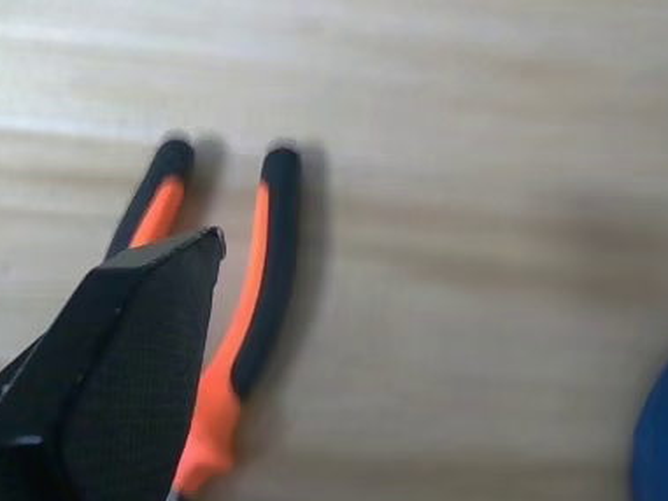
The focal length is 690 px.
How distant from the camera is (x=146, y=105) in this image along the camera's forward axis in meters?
0.246

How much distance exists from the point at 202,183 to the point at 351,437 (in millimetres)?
95

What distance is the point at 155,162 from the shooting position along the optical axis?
22.4cm

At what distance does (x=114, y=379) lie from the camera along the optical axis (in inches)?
2.88

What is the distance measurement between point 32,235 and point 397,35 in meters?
0.142

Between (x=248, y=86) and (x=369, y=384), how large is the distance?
114 mm

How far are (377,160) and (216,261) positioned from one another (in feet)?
0.430

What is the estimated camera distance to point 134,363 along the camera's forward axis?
78mm

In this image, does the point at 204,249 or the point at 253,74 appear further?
the point at 253,74

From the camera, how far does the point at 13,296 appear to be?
22.1 cm

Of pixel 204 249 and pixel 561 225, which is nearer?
pixel 204 249

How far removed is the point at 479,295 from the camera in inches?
8.35

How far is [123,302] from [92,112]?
18.7 centimetres

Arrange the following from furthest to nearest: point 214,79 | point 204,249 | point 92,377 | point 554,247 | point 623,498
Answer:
point 214,79 → point 554,247 → point 623,498 → point 204,249 → point 92,377

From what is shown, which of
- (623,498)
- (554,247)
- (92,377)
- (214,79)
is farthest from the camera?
(214,79)

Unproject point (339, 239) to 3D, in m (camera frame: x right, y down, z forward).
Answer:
(0.002, -0.004, 0.222)

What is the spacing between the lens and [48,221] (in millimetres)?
230

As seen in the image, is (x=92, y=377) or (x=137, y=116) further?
(x=137, y=116)

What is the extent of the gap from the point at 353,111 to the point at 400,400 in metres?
0.100

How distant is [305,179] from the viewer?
0.759ft

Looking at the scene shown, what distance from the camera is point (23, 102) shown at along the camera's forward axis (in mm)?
248

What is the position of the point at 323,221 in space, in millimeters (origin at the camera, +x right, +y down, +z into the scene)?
(-3, -9, 224)

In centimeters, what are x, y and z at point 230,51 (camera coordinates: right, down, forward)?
(-3.8, -7.3, 25.3)
